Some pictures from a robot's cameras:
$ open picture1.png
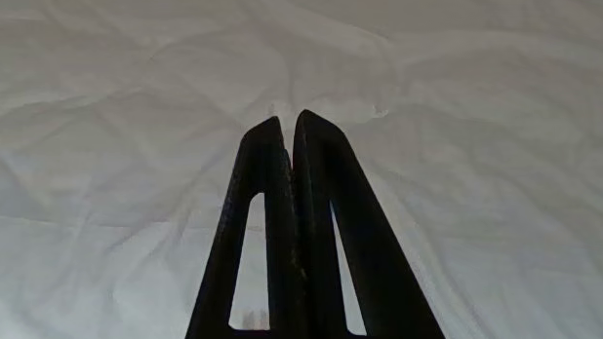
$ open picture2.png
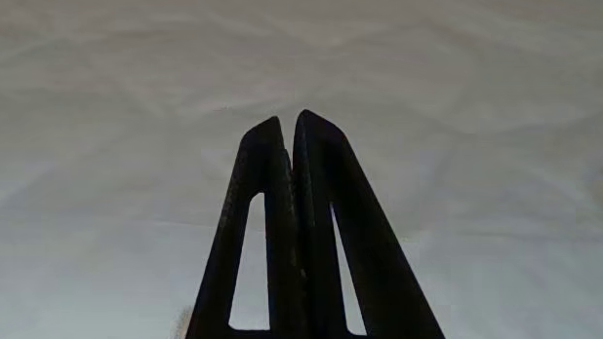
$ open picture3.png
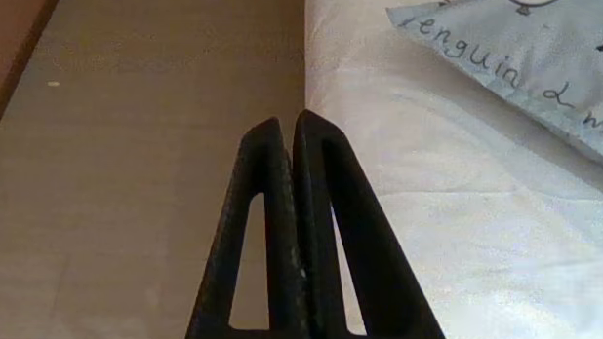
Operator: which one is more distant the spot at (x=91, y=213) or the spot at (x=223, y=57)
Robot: The spot at (x=223, y=57)
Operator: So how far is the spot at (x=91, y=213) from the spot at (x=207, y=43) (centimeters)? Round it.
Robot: 62 centimetres
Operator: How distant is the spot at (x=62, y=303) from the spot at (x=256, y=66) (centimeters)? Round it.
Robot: 79 centimetres
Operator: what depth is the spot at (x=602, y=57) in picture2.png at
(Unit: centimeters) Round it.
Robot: 75 centimetres
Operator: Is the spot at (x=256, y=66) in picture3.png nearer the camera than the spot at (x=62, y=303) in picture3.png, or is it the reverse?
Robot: The spot at (x=62, y=303) in picture3.png
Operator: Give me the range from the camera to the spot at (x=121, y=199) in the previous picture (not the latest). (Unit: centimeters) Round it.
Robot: 56 centimetres
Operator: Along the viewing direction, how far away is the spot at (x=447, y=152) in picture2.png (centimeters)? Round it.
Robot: 62 centimetres
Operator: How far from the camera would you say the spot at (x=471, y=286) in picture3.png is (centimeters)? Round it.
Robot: 53 centimetres
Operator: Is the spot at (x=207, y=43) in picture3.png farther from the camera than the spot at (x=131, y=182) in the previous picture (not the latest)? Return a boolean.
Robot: True
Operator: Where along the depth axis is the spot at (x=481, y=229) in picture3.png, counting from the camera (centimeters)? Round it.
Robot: 56 centimetres
